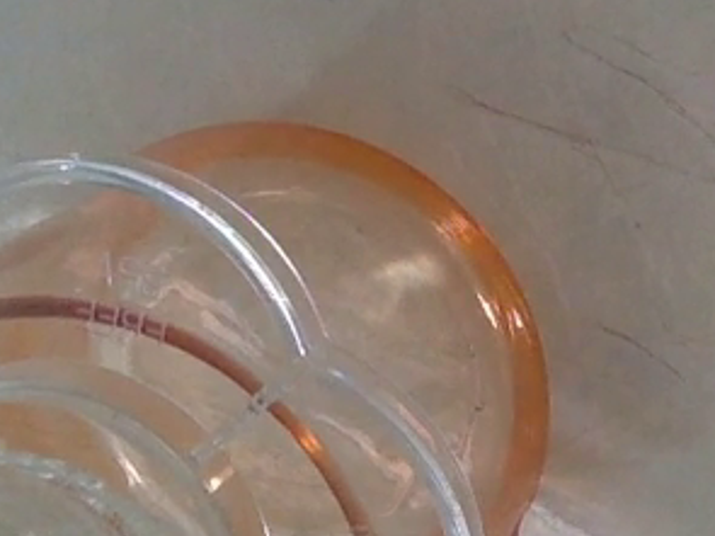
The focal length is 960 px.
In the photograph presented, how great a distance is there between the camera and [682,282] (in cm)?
17.6

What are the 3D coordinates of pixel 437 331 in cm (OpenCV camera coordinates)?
(1.6, 1.2, 18.6)

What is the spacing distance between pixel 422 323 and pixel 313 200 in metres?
0.03

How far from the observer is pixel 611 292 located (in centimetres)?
17.9

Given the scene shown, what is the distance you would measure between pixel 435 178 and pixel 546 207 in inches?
0.86

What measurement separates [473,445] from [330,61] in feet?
0.26

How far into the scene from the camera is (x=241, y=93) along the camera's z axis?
0.615 feet

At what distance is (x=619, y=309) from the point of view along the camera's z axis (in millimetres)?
179

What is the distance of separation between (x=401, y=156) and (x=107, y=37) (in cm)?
6.3

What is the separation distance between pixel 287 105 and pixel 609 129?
0.06 metres

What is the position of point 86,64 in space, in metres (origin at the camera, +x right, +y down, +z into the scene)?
(-0.054, -0.041, 0.193)

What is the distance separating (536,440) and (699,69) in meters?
0.08

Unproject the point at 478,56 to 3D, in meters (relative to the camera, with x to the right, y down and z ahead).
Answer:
(0.023, -0.040, 0.176)

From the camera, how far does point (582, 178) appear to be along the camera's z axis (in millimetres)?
176

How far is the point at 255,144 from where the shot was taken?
0.615 feet

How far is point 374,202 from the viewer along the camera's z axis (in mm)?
183

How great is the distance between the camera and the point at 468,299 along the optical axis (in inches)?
7.24

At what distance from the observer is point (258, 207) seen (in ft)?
0.62
